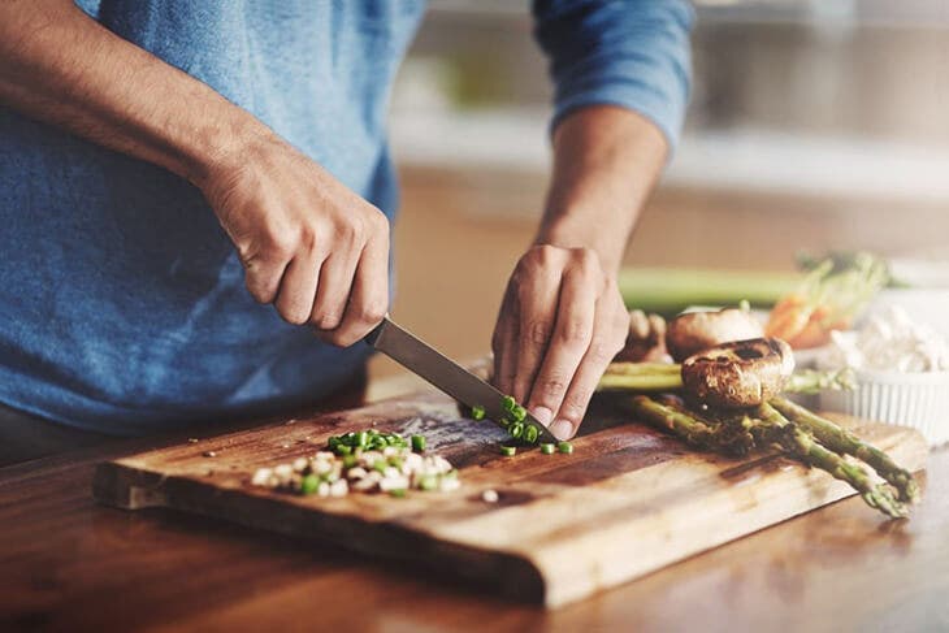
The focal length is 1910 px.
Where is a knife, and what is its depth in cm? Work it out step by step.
Position in the image: (445, 373)
Edge pixels: (372, 330), (555, 441)
Apparent size = sqrt((555 - 372)^2 + (441 - 330)^2) = 214 px
Physical size ≈ 12.6 cm
Depth = focal length * physical size / apparent size = 1910 * 12.6 / 214 = 112.5 cm
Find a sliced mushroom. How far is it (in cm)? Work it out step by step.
Position in the image: (739, 373)
Edge pixels: (683, 385), (793, 360)
Apparent size = sqrt((793 - 683)^2 + (385 - 360)^2) = 113 px
Physical size ≈ 6.7 cm
Depth = focal length * physical size / apparent size = 1910 * 6.7 / 113 = 113.2 cm
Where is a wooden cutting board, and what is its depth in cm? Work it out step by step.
Position in the image: (536, 491)
Edge pixels: (94, 485), (919, 465)
Apparent size = sqrt((919 - 94)^2 + (485 - 465)^2) = 825 px
Physical size ≈ 42.9 cm
Depth = focal length * physical size / apparent size = 1910 * 42.9 / 825 = 99.3 cm
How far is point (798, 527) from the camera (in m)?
1.015
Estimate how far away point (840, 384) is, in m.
1.189
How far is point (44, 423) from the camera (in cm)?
120.3
